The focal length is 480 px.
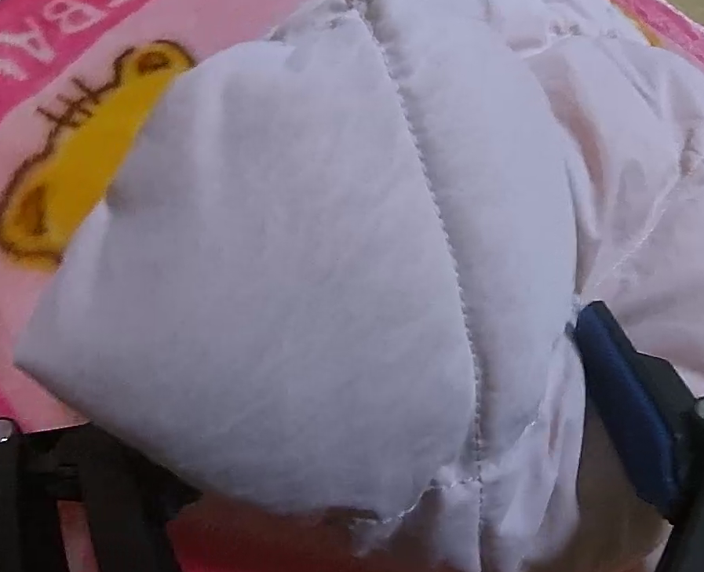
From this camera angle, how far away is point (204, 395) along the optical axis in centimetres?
6.3

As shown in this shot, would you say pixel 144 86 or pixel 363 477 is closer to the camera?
pixel 363 477

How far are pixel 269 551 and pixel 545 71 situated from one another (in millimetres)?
169

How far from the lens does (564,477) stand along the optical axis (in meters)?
0.09

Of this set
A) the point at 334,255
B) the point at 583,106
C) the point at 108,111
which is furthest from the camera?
the point at 108,111

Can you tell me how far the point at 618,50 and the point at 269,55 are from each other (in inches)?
5.39

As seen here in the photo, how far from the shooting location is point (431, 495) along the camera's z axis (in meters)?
0.08

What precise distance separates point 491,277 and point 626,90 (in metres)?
0.11

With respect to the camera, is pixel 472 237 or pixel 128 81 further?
pixel 128 81

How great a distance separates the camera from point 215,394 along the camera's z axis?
0.206ft

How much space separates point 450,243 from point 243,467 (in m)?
0.04

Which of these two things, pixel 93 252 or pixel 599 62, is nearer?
pixel 93 252

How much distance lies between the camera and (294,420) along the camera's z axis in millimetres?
65

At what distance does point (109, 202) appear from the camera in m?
0.07

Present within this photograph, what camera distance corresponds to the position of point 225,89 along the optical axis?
6.8cm

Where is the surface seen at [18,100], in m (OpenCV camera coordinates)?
(-0.162, -0.076, 0.177)

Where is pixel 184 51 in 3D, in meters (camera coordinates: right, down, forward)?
(-0.093, -0.119, 0.224)

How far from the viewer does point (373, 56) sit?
7.6 centimetres

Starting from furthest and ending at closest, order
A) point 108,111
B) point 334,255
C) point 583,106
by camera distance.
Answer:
point 108,111 → point 583,106 → point 334,255

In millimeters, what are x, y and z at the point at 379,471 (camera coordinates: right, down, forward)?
(3, 28, 70)

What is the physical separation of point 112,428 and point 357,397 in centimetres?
3.8

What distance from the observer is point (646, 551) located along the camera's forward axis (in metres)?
0.08

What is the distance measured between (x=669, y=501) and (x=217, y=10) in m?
0.31
